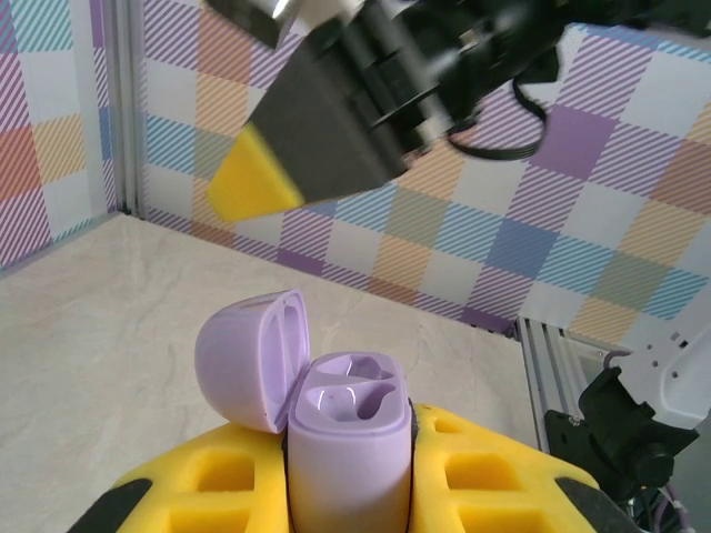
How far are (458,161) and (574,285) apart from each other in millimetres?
283

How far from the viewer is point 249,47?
650 mm

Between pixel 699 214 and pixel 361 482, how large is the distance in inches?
29.65

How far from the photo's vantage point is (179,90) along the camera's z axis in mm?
706

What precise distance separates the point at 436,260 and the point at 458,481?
2.263 ft

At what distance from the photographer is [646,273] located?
674 millimetres

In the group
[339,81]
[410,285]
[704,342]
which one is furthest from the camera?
[410,285]

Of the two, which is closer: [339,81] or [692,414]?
[339,81]

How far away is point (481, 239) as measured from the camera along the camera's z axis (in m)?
0.709

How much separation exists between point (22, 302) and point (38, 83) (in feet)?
0.951

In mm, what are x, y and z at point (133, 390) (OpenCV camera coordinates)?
(-230, 131, 463)

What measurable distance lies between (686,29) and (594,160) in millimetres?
451

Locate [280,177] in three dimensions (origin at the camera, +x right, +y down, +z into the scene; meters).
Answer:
(-0.025, -0.033, 0.159)

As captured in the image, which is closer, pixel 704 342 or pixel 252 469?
pixel 252 469

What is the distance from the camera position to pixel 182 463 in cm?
6.6

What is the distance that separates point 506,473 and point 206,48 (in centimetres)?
74.5

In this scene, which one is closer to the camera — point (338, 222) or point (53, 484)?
point (53, 484)

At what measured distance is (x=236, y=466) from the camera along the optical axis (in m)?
0.070

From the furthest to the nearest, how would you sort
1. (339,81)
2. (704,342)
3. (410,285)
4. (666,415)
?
(410,285) → (666,415) → (704,342) → (339,81)

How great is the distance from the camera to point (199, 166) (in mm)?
764

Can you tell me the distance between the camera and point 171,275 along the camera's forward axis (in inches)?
25.23

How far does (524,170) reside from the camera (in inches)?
25.30

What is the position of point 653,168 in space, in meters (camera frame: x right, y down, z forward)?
(0.425, -0.139, 0.602)
